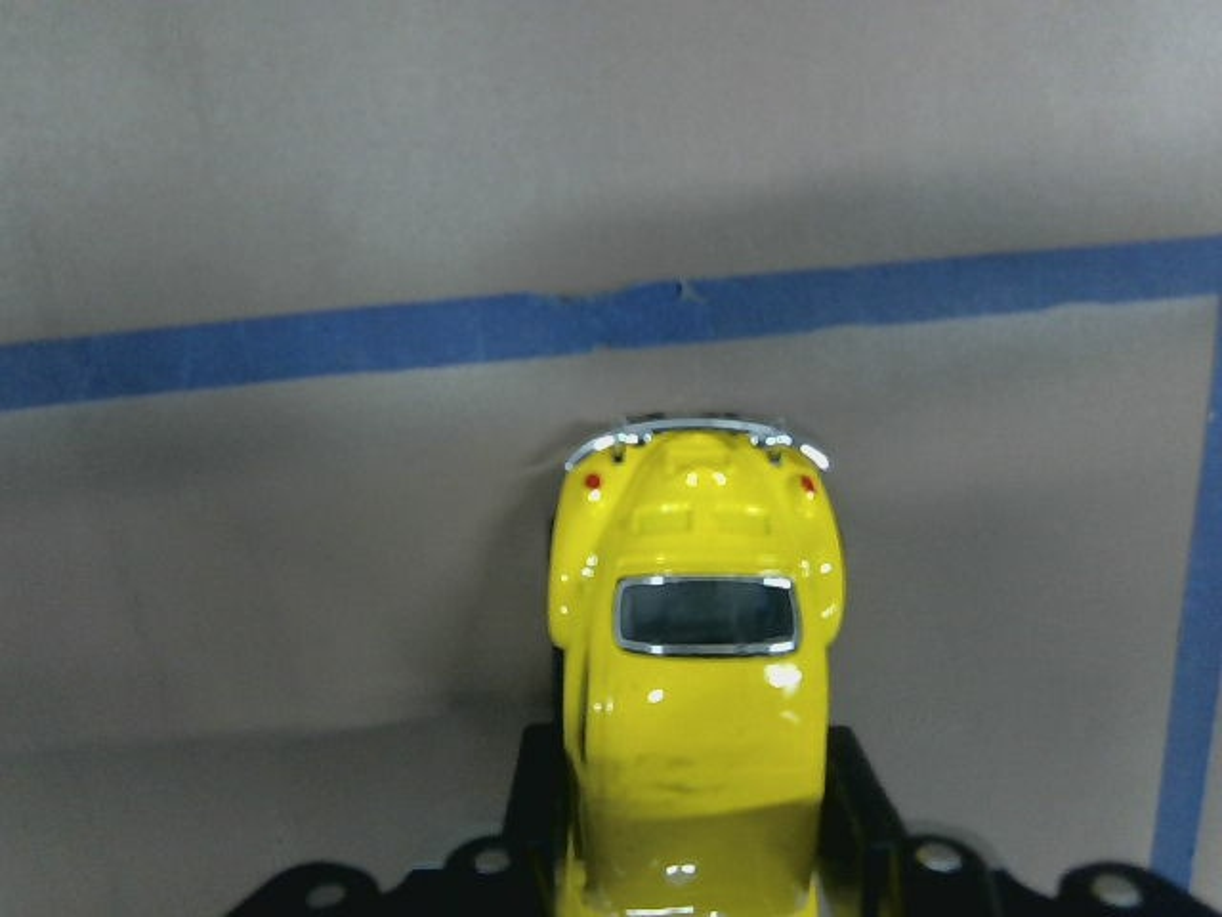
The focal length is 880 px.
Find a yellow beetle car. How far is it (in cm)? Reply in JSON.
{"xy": [697, 577], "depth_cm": 13.4}
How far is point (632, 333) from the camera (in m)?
0.139
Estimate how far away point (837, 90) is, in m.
0.130
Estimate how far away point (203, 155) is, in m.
0.126
